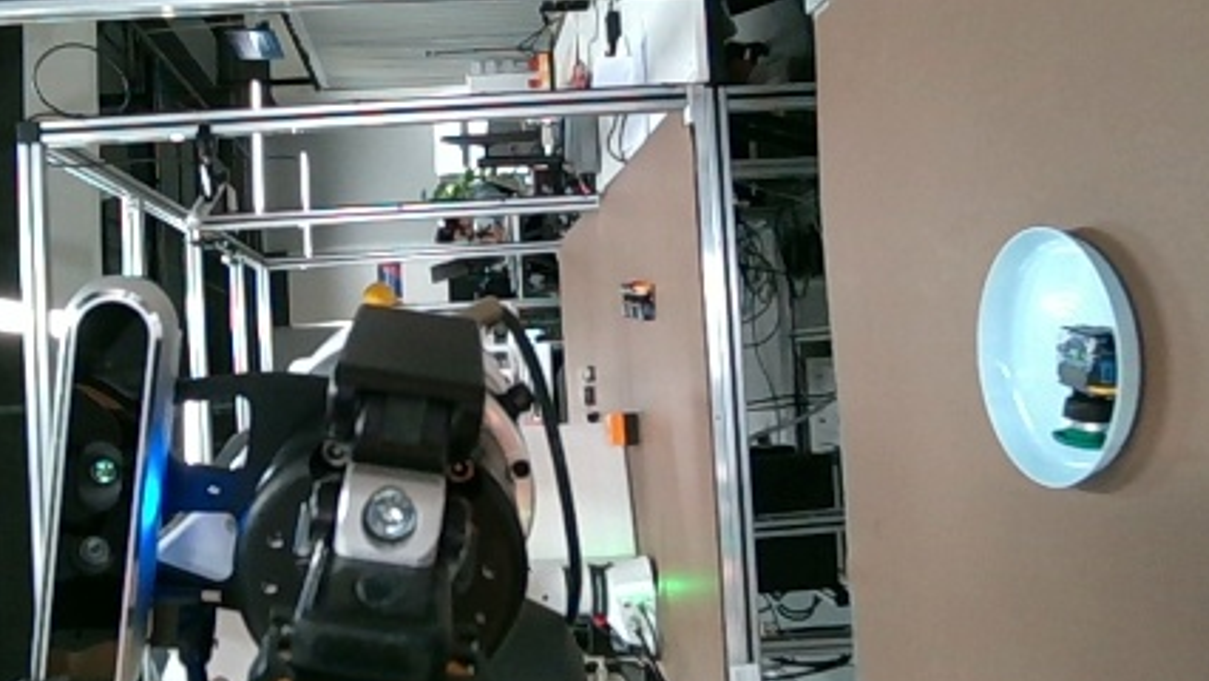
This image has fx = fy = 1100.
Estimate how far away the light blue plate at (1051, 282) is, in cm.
77.6
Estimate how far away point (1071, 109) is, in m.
0.767
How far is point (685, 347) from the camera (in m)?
2.153
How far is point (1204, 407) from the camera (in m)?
0.642
